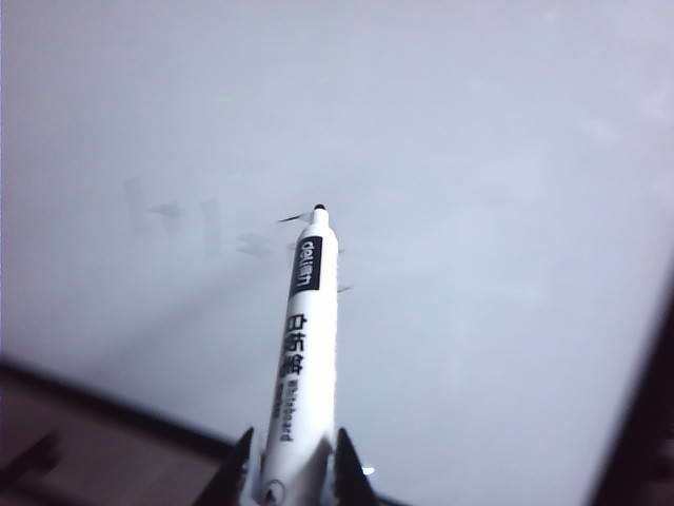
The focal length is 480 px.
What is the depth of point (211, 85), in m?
0.45
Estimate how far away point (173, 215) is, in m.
0.53
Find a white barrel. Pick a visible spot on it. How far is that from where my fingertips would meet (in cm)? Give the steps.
Where the fingertips would meet: pixel (298, 438), depth ~ 9.6 cm
White barrel: pixel (300, 440), depth ~ 9.7 cm
Forward = object depth - fingertip depth = 9.7 - 9.6 = 0.1 cm
Right of the fingertips ~ 0.0 cm
Down from the fingertips ~ 0.1 cm
Distance = sqrt(forward**2 + right**2 + down**2) = sqrt(0.1**2 + 0.0**2 + 0.1**2) = 0.1 cm
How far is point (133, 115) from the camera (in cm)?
49.2
